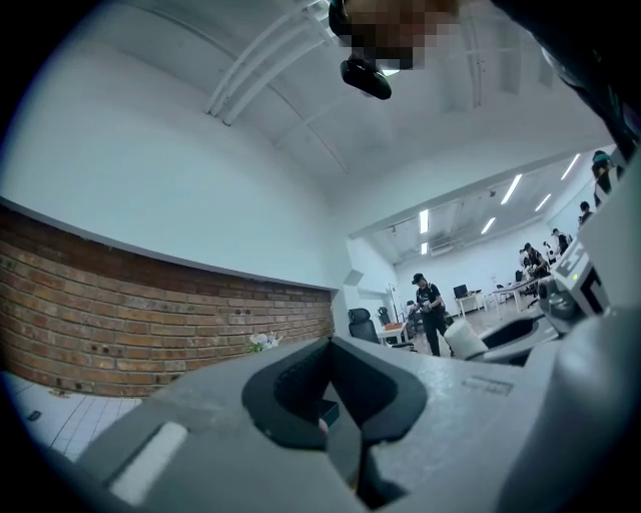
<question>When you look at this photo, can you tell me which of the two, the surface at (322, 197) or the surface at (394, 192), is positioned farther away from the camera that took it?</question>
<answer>surface at (322, 197)</answer>
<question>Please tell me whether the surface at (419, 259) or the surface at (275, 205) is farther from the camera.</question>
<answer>surface at (419, 259)</answer>
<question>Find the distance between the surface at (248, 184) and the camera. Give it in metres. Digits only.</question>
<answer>1.06</answer>
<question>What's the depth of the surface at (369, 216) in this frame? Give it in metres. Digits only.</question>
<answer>1.78</answer>
